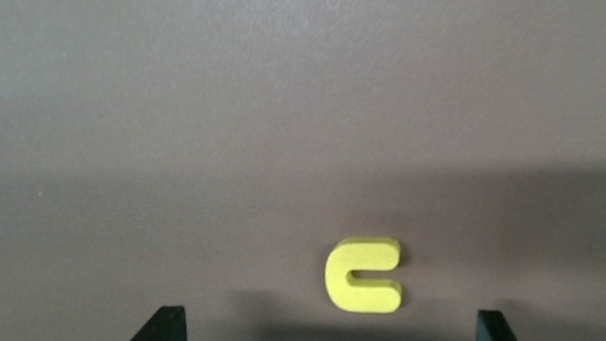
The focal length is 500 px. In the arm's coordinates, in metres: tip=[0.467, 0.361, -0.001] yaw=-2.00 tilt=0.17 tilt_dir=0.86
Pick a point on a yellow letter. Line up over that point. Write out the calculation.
Yellow letter: pixel (352, 293)
Where the gripper would land: (340, 312)
Offset right in the picture: about 0.006 m
Offset up in the picture: about 0.011 m
Picture right, in the arm's axes = (cos(yaw), sin(yaw)) = (cos(-2.00), sin(-2.00)) = (-0.416, -0.909)
Picture up, in the arm's axes = (-sin(yaw), cos(yaw)) = (0.909, -0.416)
Move = offset right * picture right + offset up * picture up = 0.006 * (-0.416, -0.909) + 0.011 * (0.909, -0.416) = (0.008, -0.010) m
New position = tip + move = (0.467, 0.361) + (0.008, -0.010) = (0.475, 0.351) m
Distance to move = sqrt(0.008^2 + (-0.010)^2) = 0.013 m
Already lined up (within 0.02 m)? 0.013 < 0.02, so yes
